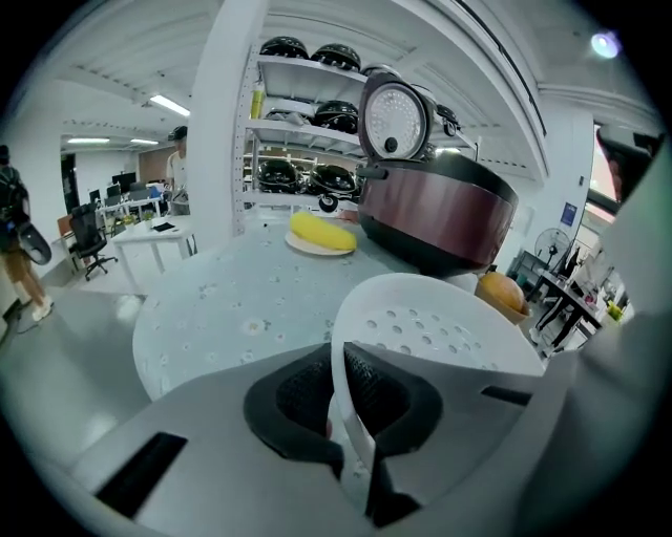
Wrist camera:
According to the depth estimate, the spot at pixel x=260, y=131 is 29.1 inches from the camera.
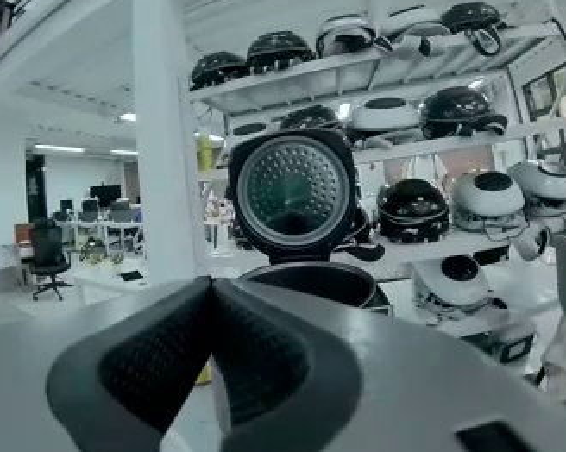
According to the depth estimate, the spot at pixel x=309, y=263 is 21.9 inches from the camera.
